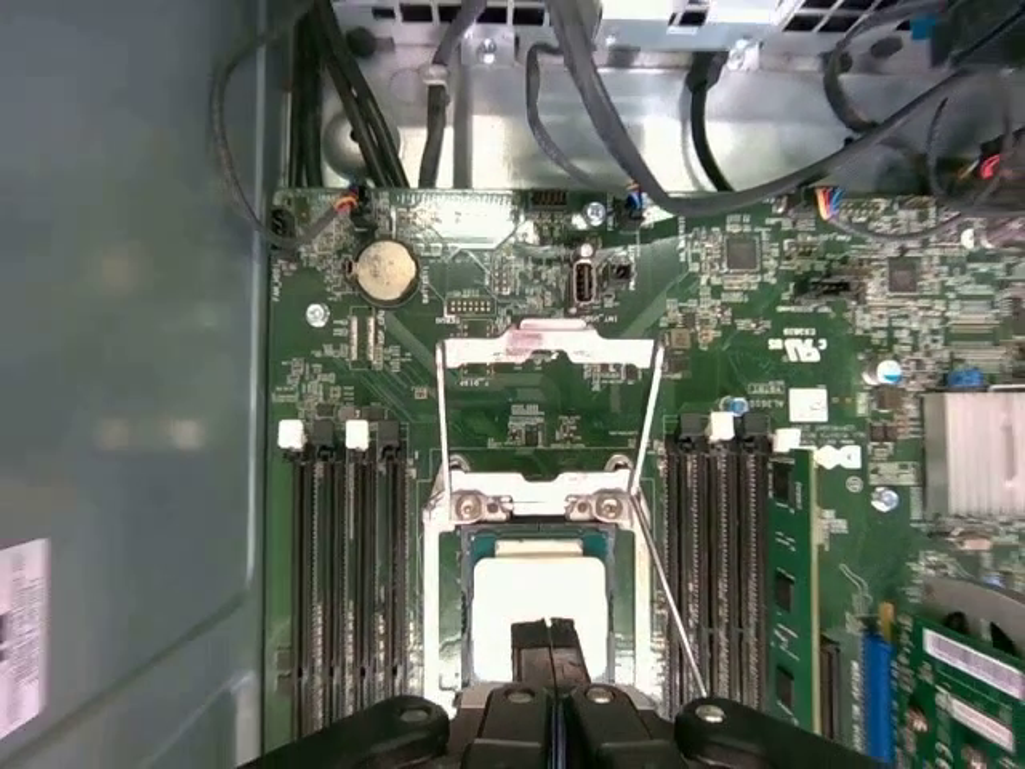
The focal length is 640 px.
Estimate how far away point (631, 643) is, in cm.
21.1
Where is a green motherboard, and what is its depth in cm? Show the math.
Pixel: (510, 372)
Opposite edges: (268, 470), (924, 470)
Size in the image = 924 - 268 = 656 px
Actual size ≈ 22.5 cm
Distance = focal length * actual size / size in the image = 640 * 22.5 / 656 = 22.0 cm
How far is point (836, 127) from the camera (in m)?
0.238
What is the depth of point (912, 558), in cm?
21.8
